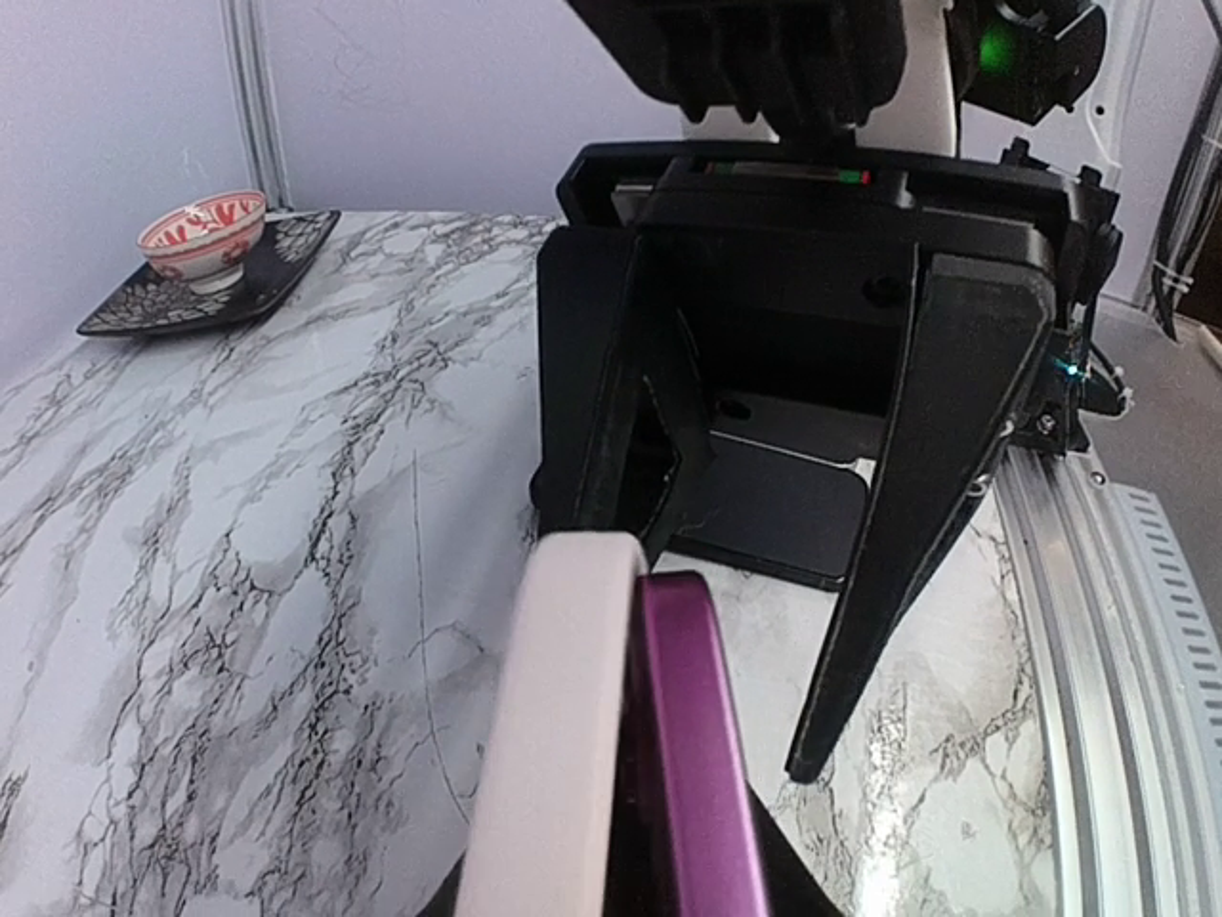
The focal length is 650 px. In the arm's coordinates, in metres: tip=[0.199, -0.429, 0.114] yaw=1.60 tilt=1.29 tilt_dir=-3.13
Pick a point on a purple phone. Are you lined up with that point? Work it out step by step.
Purple phone: pixel (690, 768)
Going straight down, the gripper lands at: (629, 806)
Offset right in the picture ≈ 0.005 m
Offset up in the picture ≈ -0.008 m, ignoring height (the point only appears above the landing spot because of the viewpoint)
Picture right, in the arm's axes = (cos(yaw), sin(yaw)) = (cos(1.60), sin(1.60)) = (-0.029, 1.000)
Picture up, in the arm's axes = (-sin(yaw), cos(yaw)) = (-1.000, -0.029)
Move = offset right × picture right + offset up × picture up = 0.005 × (-0.029, 1.000) + (-0.008) × (-1.000, -0.029) = (0.008, 0.005) m
New position = tip + move = (0.199, -0.429) + (0.008, 0.005) = (0.207, -0.424) m
Length of the move = √(0.008² + 0.005²) = 0.009 m
Lined up (within 0.02 m)? 0.009 < 0.02, so yes
